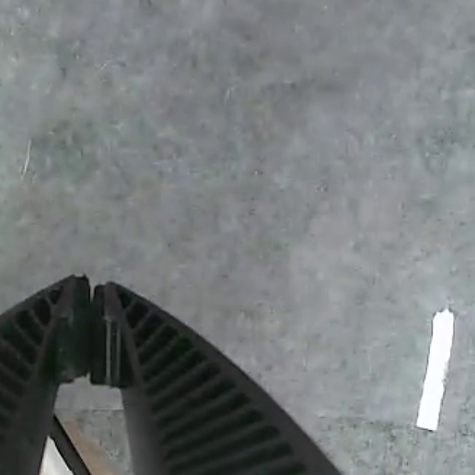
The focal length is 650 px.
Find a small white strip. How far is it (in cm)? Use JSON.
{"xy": [435, 371], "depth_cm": 26.3}
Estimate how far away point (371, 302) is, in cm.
25.3
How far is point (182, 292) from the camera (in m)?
0.243
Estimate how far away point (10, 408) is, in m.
0.096
